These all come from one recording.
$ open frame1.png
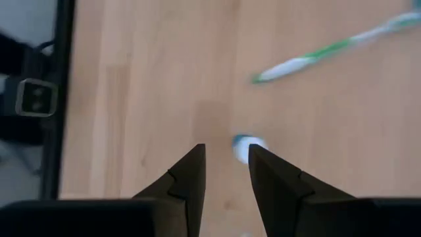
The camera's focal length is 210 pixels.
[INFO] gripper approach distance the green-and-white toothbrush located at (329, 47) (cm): 15.7
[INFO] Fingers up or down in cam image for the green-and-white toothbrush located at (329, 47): up
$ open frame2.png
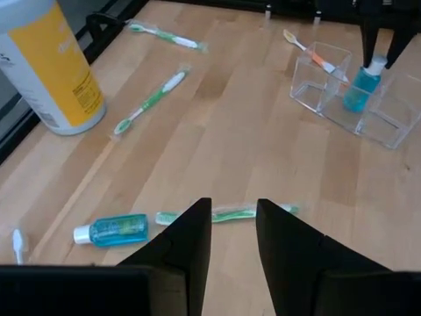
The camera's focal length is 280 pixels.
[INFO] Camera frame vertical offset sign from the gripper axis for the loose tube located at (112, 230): down
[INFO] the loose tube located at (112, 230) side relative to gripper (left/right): left
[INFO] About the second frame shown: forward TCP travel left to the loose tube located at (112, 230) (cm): 20.5
